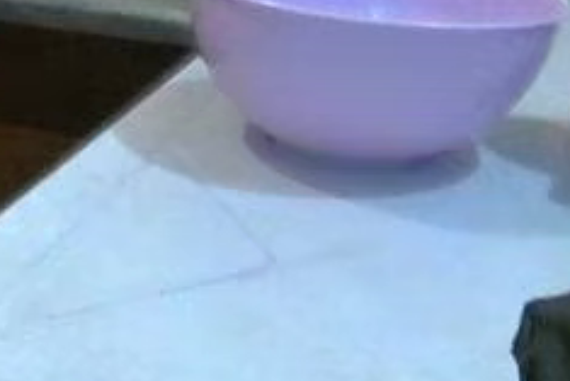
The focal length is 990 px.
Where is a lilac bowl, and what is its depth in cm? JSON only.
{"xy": [357, 52], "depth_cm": 31.9}
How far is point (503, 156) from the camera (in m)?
0.379
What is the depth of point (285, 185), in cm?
34.7
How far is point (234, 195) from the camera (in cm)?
33.8
